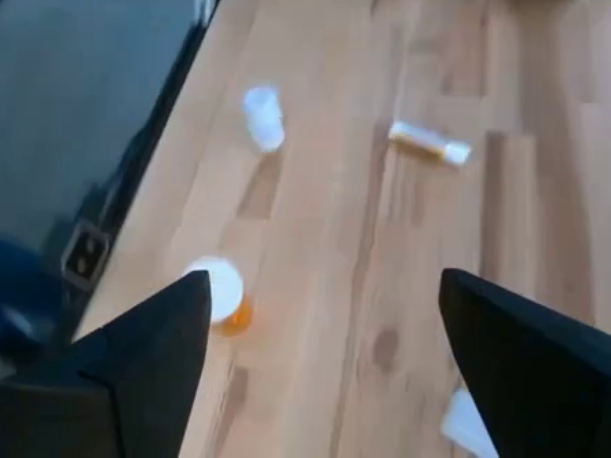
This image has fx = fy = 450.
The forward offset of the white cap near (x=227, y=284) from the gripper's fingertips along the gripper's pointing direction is 175 millimetres.
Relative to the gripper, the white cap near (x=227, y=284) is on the left.
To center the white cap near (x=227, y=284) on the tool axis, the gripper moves 54 millimetres to the left and 100 millimetres down.
